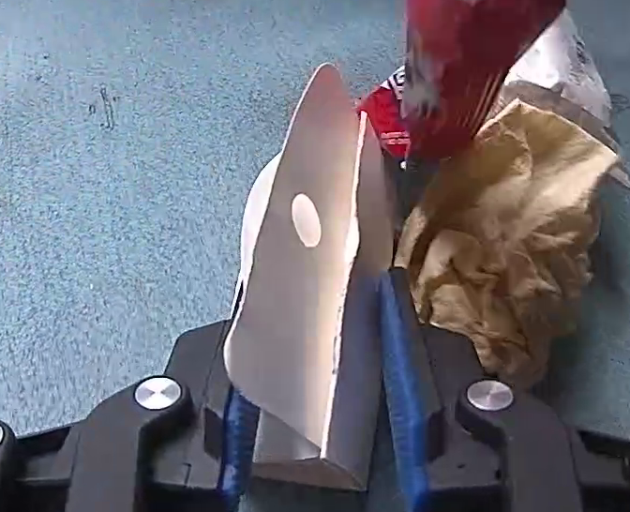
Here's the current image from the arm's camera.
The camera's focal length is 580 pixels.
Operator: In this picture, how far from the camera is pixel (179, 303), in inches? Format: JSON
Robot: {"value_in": 5.7}
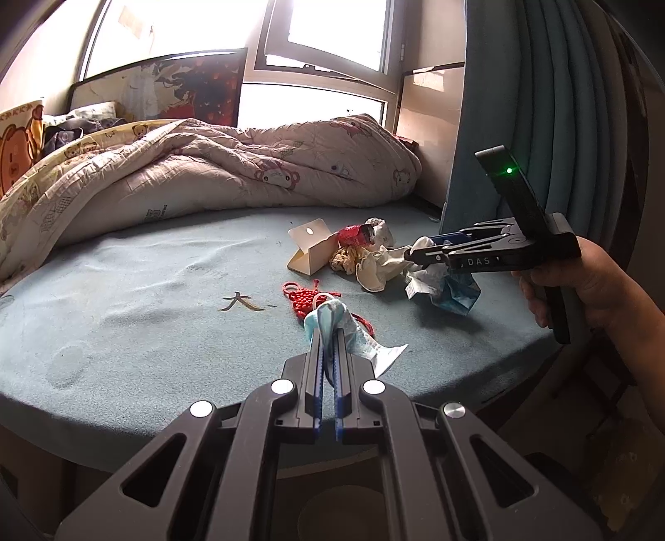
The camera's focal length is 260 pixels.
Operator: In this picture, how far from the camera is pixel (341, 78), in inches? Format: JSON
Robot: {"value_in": 30.1}
